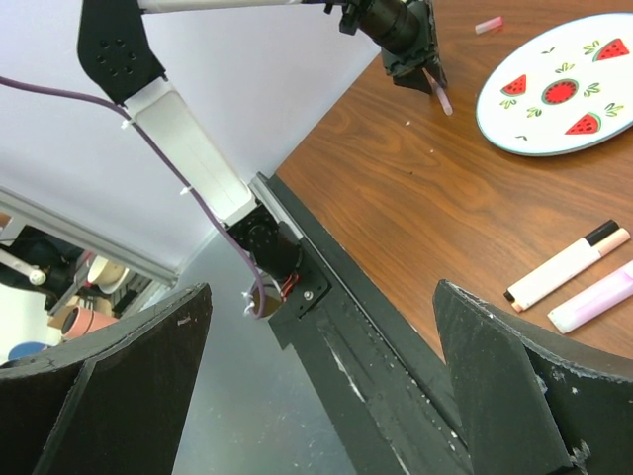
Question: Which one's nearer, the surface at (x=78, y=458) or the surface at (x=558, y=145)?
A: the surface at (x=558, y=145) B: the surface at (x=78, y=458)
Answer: B

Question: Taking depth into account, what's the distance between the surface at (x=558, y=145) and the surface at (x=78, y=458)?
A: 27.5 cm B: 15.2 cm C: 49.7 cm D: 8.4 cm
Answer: C

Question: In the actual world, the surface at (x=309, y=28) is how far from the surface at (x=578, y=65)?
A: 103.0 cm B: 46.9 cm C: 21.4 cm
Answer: B

